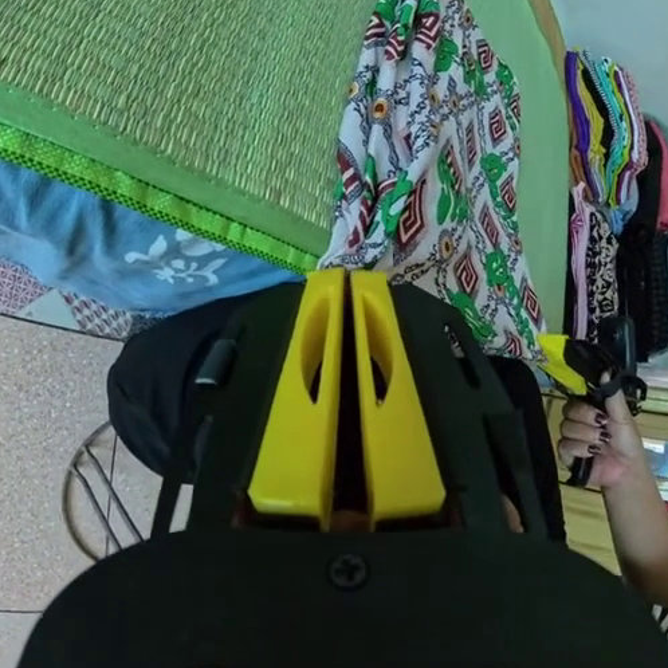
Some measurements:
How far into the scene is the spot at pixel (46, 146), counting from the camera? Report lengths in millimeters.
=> 182 mm
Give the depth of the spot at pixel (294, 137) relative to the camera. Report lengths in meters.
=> 0.325 m
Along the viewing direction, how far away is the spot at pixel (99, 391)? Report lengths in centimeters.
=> 104.0 cm
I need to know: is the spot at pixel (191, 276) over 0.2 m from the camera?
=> yep
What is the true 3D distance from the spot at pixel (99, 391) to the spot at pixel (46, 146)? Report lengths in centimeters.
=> 105.4 cm
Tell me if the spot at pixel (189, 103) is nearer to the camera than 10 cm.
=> nope
